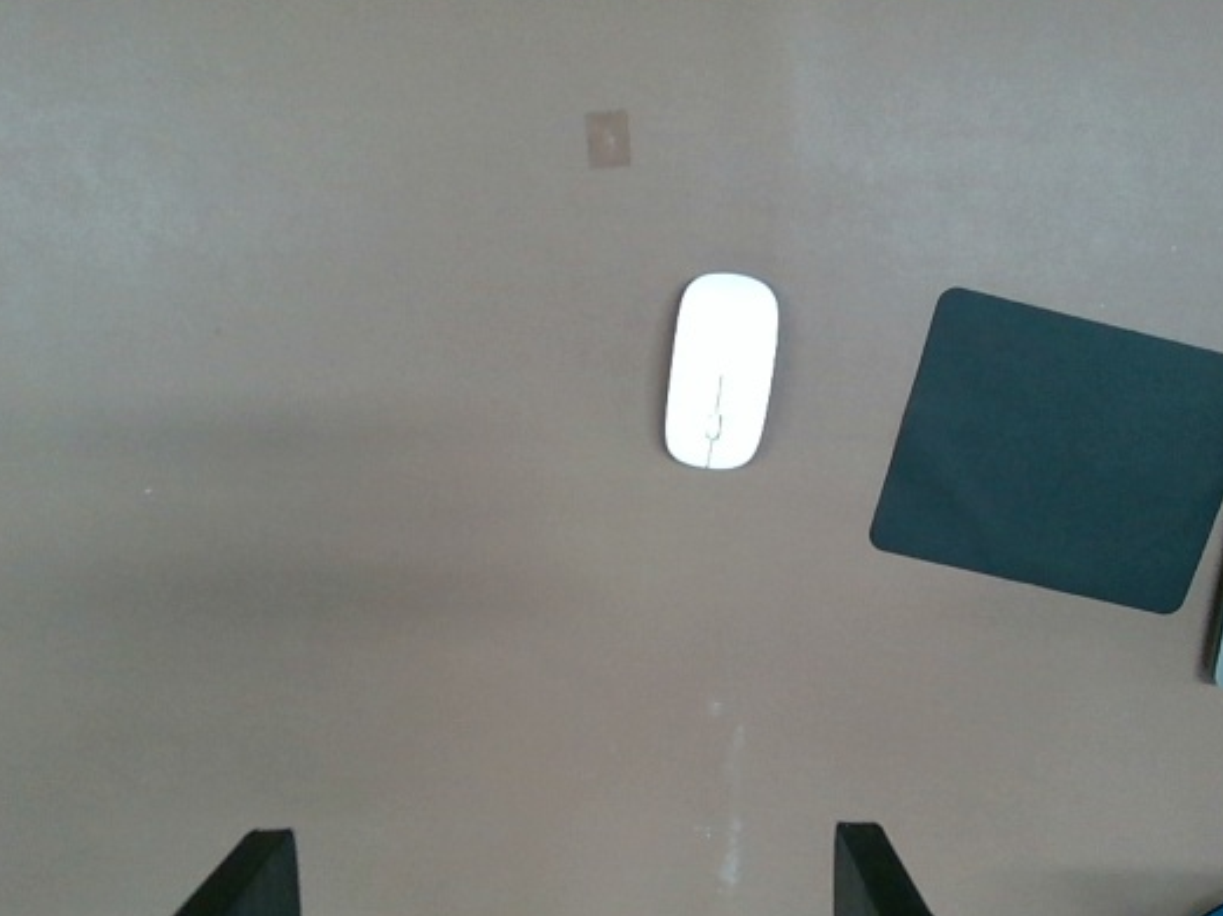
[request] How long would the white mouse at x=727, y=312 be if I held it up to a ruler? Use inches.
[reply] Somewhere around 4.4 inches.
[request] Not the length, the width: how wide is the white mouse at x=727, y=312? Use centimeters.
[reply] Close to 5.7 centimeters.
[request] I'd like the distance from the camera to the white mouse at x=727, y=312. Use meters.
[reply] It's roughly 0.518 meters from the lens.
